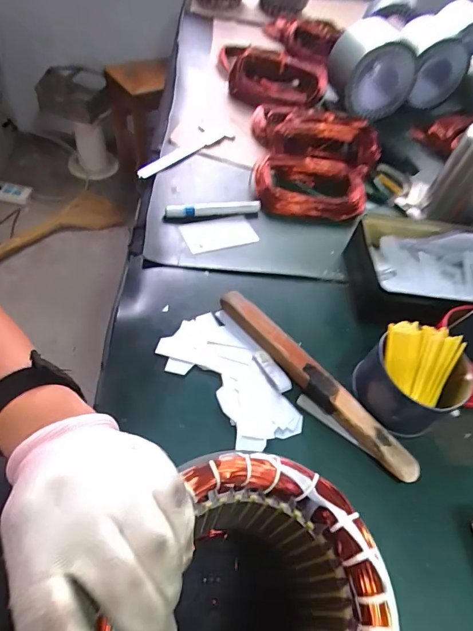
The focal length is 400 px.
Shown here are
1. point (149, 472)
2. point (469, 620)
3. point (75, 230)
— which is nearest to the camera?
point (149, 472)

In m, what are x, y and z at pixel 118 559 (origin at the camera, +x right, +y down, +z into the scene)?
(-0.049, 0.102, 0.169)

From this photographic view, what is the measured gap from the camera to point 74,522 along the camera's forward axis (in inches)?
6.97

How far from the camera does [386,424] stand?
435 millimetres

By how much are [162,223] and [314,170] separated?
0.935ft

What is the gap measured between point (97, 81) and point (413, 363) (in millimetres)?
1713

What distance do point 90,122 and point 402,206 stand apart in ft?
4.71

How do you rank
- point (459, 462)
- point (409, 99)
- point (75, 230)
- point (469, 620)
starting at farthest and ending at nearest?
point (75, 230) → point (409, 99) → point (459, 462) → point (469, 620)

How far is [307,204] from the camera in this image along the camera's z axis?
25.36 inches

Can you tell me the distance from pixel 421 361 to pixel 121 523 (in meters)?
0.35

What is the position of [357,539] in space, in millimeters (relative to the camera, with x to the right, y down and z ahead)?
(62, 114, 207)

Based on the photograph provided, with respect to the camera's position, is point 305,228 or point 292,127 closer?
point 305,228

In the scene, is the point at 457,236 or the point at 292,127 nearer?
the point at 457,236

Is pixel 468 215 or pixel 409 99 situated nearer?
pixel 468 215

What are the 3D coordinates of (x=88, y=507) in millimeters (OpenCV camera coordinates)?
(-67, 87, 183)

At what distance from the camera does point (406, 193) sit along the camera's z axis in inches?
28.03

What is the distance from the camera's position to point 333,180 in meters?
0.70

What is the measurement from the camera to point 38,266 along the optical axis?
4.911 ft

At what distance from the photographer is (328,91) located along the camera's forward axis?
3.074ft

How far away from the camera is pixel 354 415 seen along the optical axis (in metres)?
0.42

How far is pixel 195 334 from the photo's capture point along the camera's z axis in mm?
475

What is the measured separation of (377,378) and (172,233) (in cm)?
33.2

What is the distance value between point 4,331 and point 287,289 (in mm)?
345
